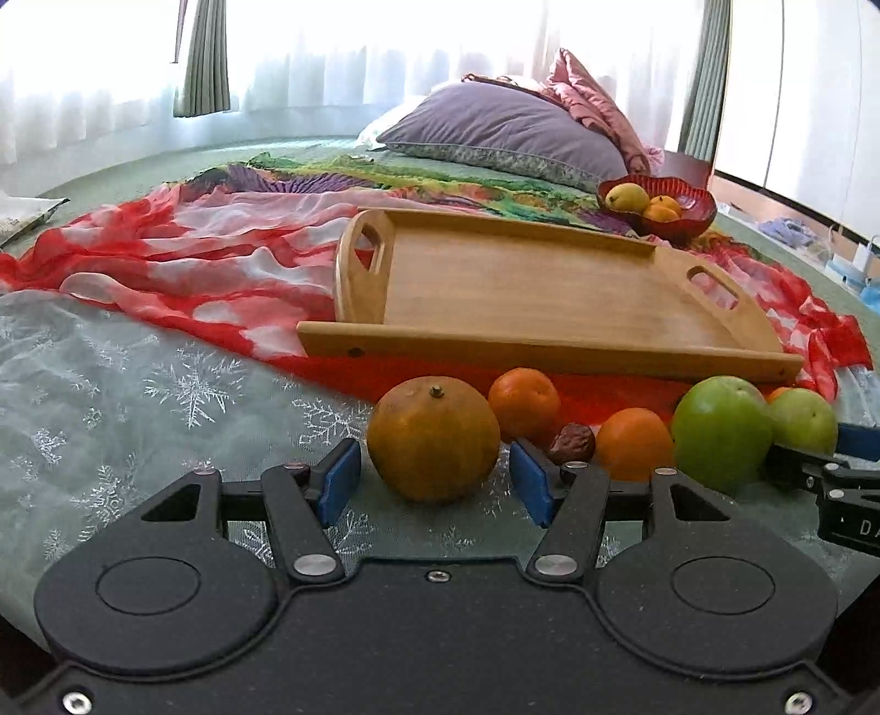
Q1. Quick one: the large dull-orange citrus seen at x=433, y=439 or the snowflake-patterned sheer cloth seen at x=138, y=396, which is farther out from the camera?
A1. the snowflake-patterned sheer cloth

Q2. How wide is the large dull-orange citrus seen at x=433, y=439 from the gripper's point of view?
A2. ~1.9 inches

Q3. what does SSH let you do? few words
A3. log into a remote machine securely

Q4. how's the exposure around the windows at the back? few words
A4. blown out, very bright

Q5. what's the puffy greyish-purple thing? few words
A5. a large pillow or cushion

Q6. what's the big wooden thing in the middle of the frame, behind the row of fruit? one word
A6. tray

